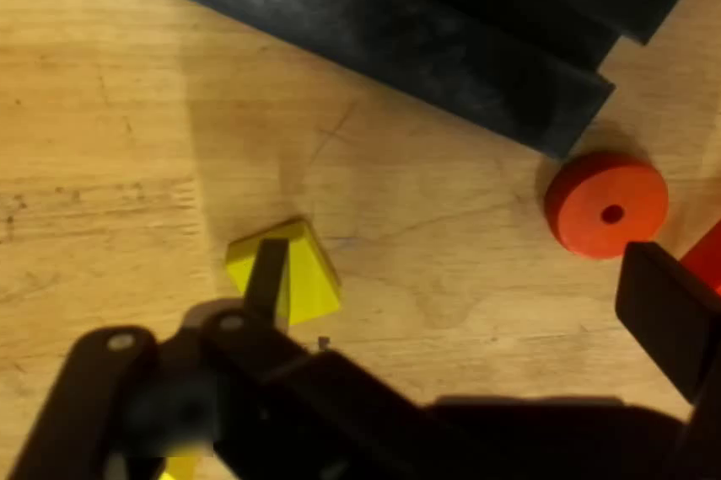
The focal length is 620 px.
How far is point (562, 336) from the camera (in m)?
0.23
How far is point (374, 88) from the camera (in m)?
0.18
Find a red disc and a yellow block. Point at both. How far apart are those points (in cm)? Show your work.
Red disc: at (605, 200), depth: about 19.2 cm
Yellow block: at (314, 280), depth: about 19.9 cm
Gap in the image plane: about 9.5 cm
Depth gap = 19.9 - 19.2 = 0.7 cm
Straight-line distance = sqrt(gap in the image plane^2 + depth gap^2) = sqrt(9.5^2 + 0.7^2) = 9.5 cm
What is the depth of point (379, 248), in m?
0.21
